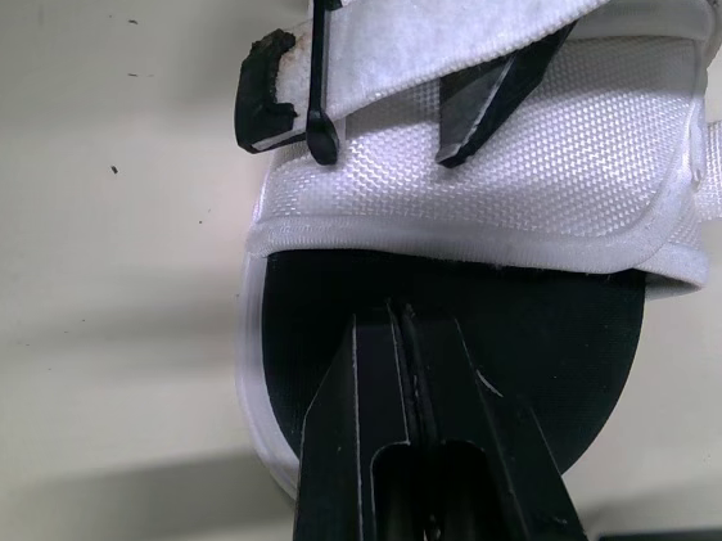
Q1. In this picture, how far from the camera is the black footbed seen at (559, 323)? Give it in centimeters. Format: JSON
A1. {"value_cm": 11.2}

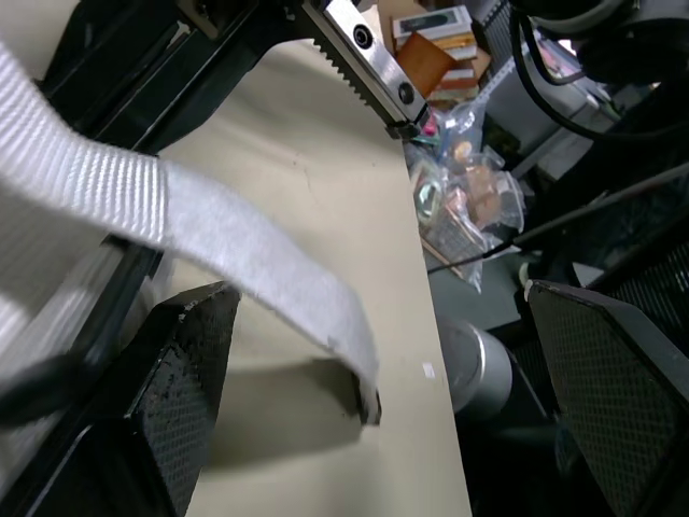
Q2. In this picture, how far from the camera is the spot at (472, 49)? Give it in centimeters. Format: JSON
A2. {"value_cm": 108.1}

